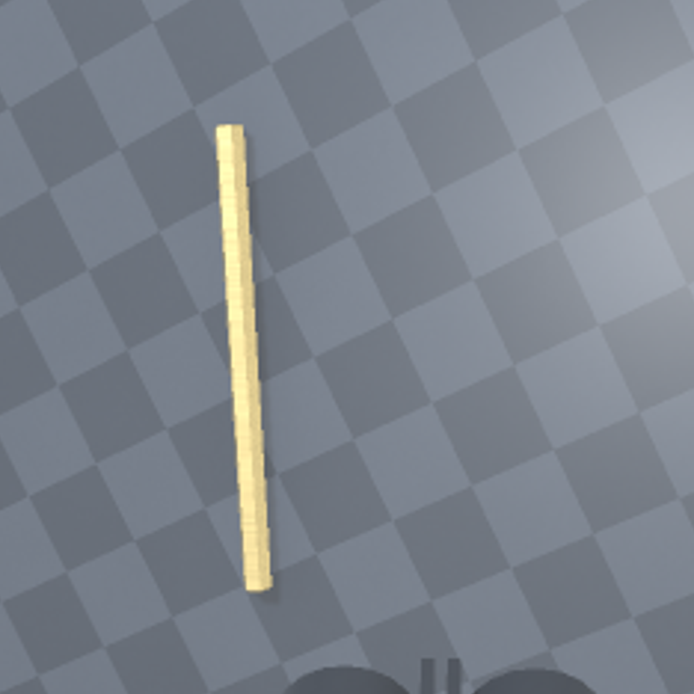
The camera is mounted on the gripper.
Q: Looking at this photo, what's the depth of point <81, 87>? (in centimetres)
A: 17.7 centimeters
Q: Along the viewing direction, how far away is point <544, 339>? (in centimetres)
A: 16.3 centimeters
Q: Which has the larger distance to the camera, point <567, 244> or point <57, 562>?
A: point <57, 562>
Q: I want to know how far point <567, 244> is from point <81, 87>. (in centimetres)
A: 6.3 centimeters
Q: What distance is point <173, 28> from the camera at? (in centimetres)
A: 17.3 centimeters
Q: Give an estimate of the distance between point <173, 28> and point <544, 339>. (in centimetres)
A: 5.8 centimeters
